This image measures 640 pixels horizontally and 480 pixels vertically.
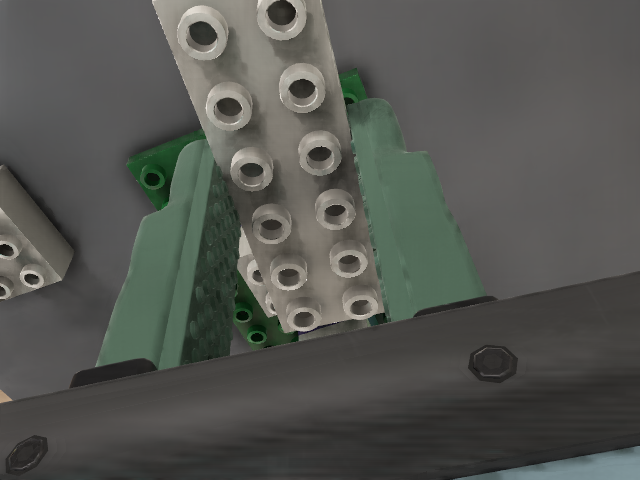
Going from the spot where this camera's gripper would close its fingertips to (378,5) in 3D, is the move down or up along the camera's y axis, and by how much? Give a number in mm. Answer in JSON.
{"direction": "up", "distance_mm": 60}

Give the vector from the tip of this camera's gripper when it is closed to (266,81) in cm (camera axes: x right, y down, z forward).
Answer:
(-0.4, -1.2, -2.5)

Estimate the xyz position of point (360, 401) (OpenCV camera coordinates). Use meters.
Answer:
(0.004, 0.016, 0.060)

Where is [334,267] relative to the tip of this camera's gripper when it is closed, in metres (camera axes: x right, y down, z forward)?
(0.011, 0.029, 0.002)

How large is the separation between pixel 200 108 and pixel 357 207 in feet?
0.146

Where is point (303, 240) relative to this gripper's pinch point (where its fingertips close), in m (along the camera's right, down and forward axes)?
(0.003, 0.022, 0.001)

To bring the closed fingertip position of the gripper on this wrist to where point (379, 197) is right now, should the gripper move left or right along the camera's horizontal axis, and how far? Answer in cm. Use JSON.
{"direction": "right", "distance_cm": 1.8}

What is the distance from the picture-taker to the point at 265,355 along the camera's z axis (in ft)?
0.222

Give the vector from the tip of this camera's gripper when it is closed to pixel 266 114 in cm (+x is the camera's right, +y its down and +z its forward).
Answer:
(-0.5, -0.6, -2.1)

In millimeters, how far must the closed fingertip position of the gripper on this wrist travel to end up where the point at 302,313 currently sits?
45

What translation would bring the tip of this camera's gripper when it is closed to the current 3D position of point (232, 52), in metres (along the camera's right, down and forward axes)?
(-0.011, -0.017, -0.029)

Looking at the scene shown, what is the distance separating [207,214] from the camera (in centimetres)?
12.1

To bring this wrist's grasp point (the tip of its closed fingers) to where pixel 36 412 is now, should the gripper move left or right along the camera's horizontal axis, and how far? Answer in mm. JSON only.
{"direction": "left", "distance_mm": 26}

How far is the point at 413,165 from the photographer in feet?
0.374

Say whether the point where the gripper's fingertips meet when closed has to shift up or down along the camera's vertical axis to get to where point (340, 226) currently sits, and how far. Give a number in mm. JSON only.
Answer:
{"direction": "down", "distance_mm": 18}

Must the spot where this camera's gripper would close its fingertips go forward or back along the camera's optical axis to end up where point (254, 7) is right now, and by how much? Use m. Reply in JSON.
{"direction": "back", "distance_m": 0.034}

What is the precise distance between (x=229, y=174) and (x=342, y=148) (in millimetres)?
27

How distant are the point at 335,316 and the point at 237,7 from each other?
88 mm

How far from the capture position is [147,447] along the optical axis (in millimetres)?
62

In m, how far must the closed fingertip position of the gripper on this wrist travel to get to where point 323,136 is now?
0.021
